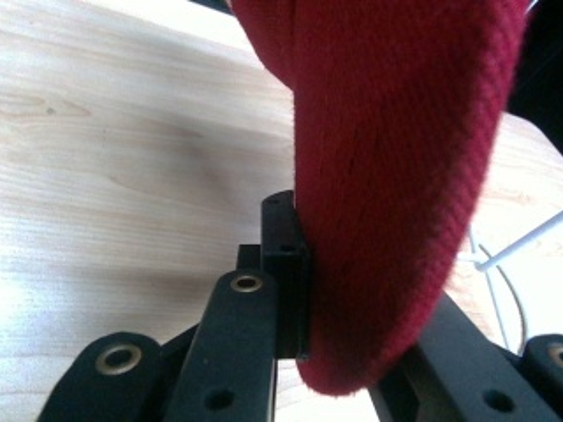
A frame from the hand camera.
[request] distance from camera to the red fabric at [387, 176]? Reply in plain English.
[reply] The estimated depth of the red fabric at [387, 176] from the camera is 5.8 cm.
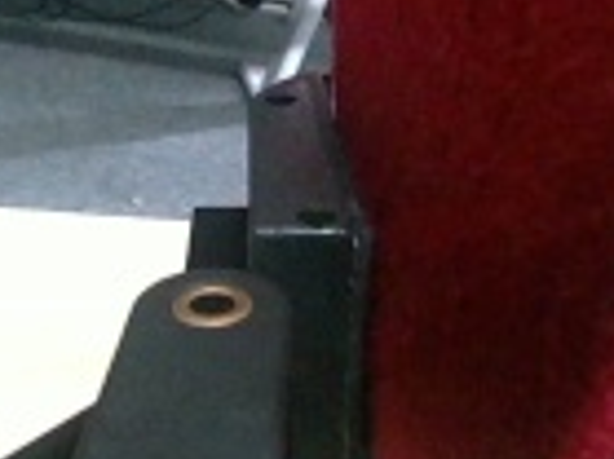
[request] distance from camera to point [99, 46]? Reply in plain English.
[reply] The estimated depth of point [99, 46] from the camera is 190.7 cm.
